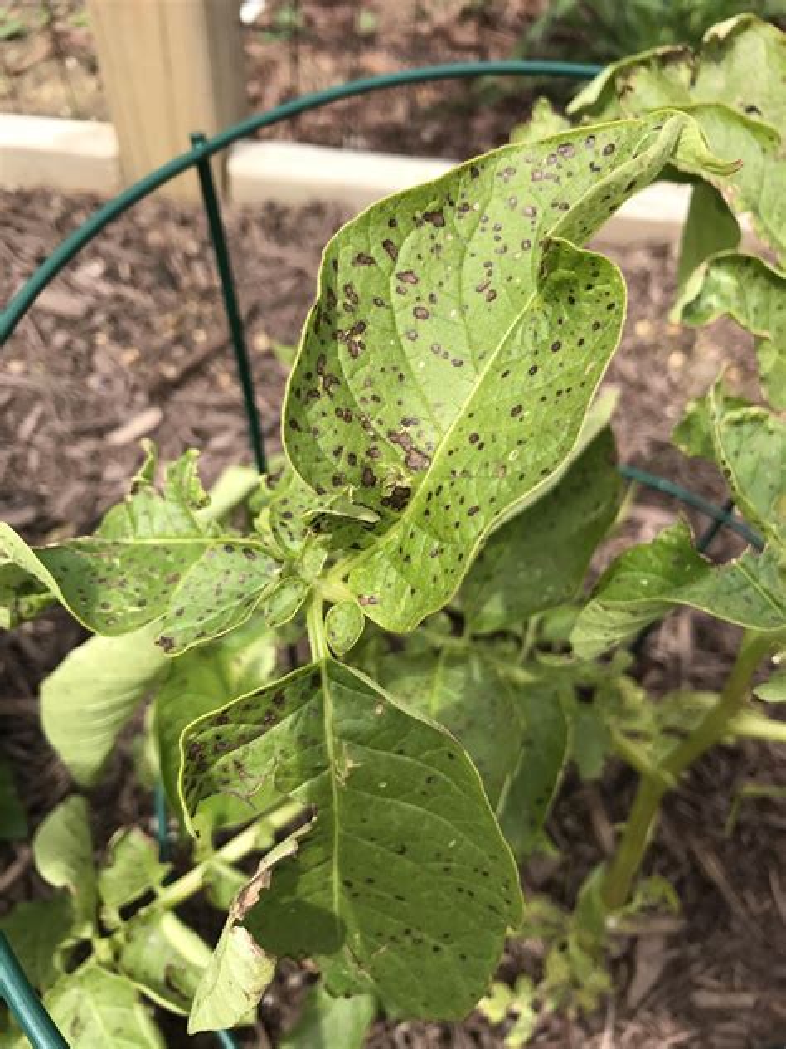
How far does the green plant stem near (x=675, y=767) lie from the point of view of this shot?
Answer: 474 millimetres
